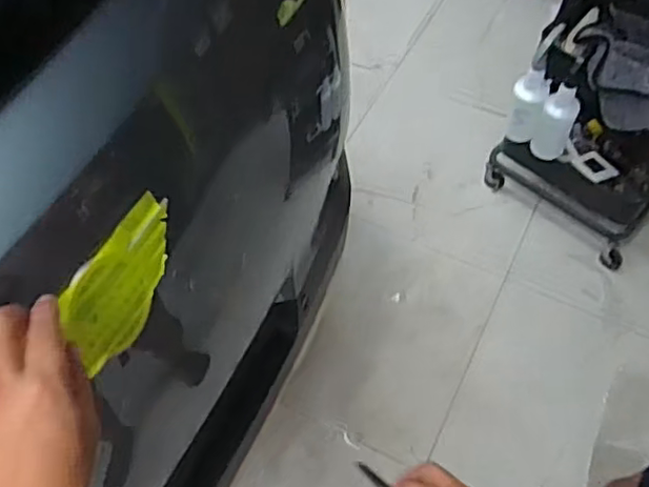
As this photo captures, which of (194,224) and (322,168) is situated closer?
(194,224)

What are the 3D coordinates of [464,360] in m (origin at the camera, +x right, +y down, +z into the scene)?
(0.337, 0.286, 1.549)

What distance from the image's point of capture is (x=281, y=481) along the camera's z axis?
132.2 centimetres

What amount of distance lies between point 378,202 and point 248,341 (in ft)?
2.791

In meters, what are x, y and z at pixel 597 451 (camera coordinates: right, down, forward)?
(0.606, 0.465, 1.414)

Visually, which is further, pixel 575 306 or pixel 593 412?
pixel 575 306

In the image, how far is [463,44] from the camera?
2.130 meters

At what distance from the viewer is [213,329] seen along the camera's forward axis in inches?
34.63

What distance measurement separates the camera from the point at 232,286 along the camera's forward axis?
896mm

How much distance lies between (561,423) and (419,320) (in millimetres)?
402

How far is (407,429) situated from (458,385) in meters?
0.165

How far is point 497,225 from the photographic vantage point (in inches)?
72.40

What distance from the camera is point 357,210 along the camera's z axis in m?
1.659

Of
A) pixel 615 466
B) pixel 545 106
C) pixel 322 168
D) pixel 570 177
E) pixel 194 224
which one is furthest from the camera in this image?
pixel 570 177

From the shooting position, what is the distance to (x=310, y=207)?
949 mm

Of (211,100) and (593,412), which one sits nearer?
(211,100)

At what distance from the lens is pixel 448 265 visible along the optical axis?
1647 mm

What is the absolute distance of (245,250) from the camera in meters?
0.903

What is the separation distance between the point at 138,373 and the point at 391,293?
0.899m

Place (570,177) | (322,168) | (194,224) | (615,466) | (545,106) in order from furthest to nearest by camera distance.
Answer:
1. (570,177)
2. (545,106)
3. (615,466)
4. (322,168)
5. (194,224)

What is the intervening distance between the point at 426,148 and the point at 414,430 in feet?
2.731

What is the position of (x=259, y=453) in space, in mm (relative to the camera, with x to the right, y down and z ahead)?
(-141, 455, 1341)

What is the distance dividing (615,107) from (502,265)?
0.511m
